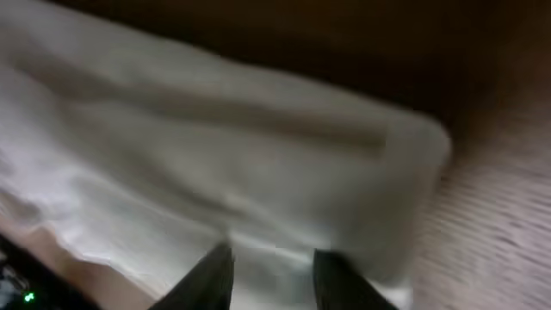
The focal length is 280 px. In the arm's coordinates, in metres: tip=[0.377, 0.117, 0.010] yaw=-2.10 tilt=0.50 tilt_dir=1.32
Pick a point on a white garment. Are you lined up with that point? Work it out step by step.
White garment: at (178, 150)
Going straight down, the gripper lands at: (292, 225)
Error right in the image ~ -0.055 m
Error up in the image ~ 0.018 m
Image right, in the arm's axes = (cos(yaw), sin(yaw)) = (cos(-2.10), sin(-2.10)) = (-0.505, -0.863)
Image up, in the arm's axes = (-sin(yaw), cos(yaw)) = (0.863, -0.505)
Move = error right * image right + error up * image up = -0.055 * (-0.505, -0.863) + 0.018 * (0.863, -0.505) = (0.043, 0.038) m
Target = tip + move = (0.377, 0.117) + (0.043, 0.038) = (0.420, 0.155) m
Distance to move = sqrt(0.043**2 + 0.038**2) = 0.057 m
Lined up (within 0.02 m)? 0.057 >= 0.02, so no
